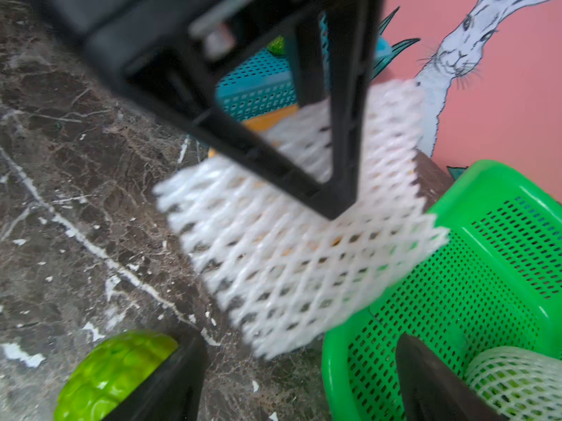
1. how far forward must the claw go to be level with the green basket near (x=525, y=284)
Approximately 20.4 cm.
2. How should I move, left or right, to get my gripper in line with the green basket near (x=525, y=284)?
Right.
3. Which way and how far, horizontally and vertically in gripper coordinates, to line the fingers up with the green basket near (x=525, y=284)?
Right: 32.9 cm, then down: 14.6 cm.
